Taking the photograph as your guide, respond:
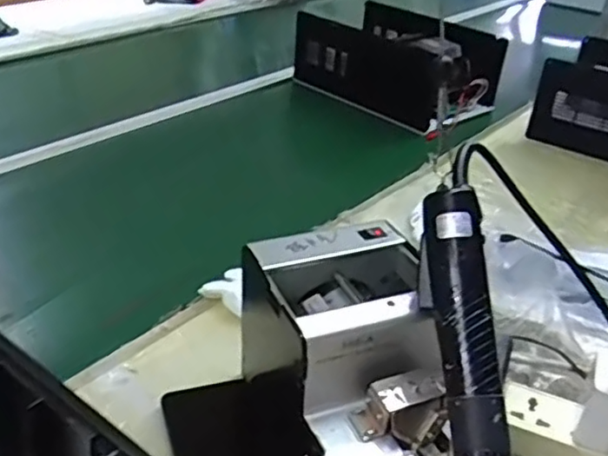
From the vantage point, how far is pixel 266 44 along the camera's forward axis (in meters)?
1.912

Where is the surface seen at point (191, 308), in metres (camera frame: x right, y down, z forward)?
(-0.112, 0.080, 0.643)

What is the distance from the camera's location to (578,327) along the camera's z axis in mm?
636

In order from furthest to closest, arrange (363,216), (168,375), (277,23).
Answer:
(277,23) > (363,216) > (168,375)

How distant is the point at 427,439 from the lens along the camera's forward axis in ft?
1.422

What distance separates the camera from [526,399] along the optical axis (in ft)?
1.746

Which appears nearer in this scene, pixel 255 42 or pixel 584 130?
pixel 584 130

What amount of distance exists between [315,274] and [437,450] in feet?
0.499

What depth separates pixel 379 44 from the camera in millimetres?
1107

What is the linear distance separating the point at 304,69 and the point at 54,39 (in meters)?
0.524

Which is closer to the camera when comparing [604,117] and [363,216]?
[363,216]

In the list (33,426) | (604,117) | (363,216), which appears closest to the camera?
(33,426)

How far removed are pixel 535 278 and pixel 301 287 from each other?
0.282 metres

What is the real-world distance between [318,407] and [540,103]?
2.541 feet

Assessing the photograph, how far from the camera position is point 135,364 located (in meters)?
0.568

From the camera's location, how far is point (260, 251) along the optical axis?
0.488 metres

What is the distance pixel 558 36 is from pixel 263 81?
0.974m

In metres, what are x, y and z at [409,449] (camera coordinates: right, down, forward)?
(0.069, 0.145, 0.430)

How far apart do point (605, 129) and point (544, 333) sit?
0.487 m

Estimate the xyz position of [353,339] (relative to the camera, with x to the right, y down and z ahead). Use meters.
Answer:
(0.032, 0.072, 0.425)

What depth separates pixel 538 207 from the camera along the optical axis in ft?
2.942

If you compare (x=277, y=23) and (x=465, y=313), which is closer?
(x=465, y=313)

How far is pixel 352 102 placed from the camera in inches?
47.80
